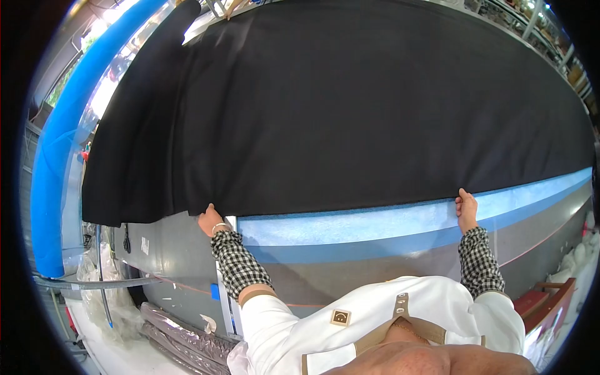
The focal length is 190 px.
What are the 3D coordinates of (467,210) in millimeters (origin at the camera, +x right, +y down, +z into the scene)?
(447, 75, 426)

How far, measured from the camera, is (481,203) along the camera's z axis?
0.477 m

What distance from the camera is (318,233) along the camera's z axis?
1.799ft

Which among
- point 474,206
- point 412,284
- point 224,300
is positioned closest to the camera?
point 412,284

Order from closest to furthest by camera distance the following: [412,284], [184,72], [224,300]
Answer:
[412,284] → [224,300] → [184,72]

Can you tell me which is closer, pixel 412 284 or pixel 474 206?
pixel 412 284

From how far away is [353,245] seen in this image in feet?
1.733

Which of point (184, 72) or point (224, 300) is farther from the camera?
point (184, 72)

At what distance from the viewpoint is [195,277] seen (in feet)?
1.931

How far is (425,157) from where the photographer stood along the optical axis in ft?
1.711

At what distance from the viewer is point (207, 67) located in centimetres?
81.0

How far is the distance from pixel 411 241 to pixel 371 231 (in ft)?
0.442

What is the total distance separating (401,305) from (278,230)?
1.366 ft

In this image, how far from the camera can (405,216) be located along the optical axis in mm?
517

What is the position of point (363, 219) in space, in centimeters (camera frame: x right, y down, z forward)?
(14.2, 9.8, 53.8)

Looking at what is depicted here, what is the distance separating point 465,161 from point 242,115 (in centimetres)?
82.5

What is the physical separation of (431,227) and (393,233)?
0.132 meters

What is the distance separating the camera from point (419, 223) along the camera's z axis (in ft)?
1.664

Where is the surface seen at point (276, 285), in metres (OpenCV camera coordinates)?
(-0.116, 0.312, 0.529)

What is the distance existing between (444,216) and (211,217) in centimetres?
72.6

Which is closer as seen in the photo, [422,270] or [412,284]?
[412,284]

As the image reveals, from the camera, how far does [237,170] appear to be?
62.3 centimetres

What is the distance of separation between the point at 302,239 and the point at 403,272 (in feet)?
1.041
